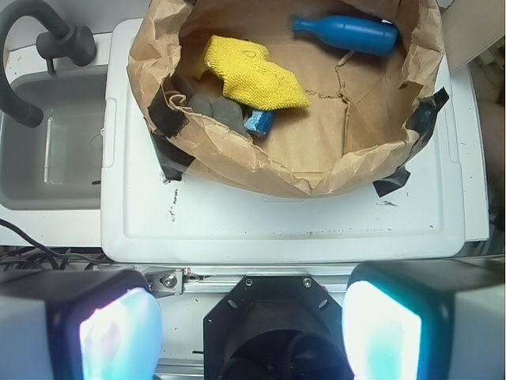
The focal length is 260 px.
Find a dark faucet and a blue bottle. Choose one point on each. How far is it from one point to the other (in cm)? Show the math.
Dark faucet: at (47, 40), depth ≈ 28.9 cm
Blue bottle: at (352, 33), depth ≈ 26.7 cm
Difference across the image ≈ 35.3 cm
Depth difference = 28.9 - 26.7 = 2.2 cm
Straight-line distance = √(difference across the image² + depth difference²) = √(35.3² + 2.2²) = 35.4 cm
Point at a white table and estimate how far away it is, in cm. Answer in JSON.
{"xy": [277, 226], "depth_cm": 28.7}
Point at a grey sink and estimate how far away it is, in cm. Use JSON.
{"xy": [47, 142], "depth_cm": 37.9}
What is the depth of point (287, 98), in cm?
25.5
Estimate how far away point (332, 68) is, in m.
0.298
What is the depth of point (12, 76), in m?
0.340
